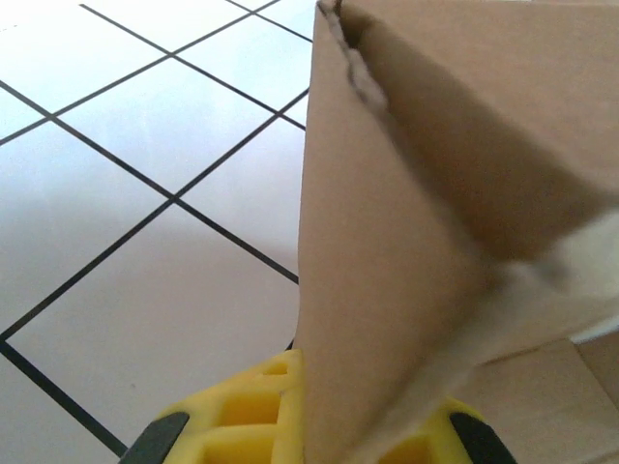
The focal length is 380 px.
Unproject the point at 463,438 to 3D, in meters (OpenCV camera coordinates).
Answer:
(0.023, 0.031, 0.057)

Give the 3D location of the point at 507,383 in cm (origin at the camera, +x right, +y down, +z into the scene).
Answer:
(8.9, 6.7, 17.0)

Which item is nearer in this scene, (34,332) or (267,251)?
(34,332)

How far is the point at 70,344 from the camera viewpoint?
15.9 cm

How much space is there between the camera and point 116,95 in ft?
0.823

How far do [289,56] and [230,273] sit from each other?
0.204 m

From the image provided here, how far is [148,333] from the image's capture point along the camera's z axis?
16.7cm

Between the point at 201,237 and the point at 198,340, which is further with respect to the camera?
the point at 201,237

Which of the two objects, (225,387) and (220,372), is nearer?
(225,387)

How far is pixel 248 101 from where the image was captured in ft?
0.879

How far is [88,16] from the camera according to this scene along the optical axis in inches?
11.72

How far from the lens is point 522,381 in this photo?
6.75 inches

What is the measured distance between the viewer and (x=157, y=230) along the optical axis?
197mm

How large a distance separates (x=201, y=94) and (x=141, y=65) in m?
0.052

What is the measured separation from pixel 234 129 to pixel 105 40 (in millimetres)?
134

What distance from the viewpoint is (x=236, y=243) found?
0.200 m

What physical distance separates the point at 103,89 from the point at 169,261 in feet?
0.475

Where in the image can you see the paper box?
(406,241)
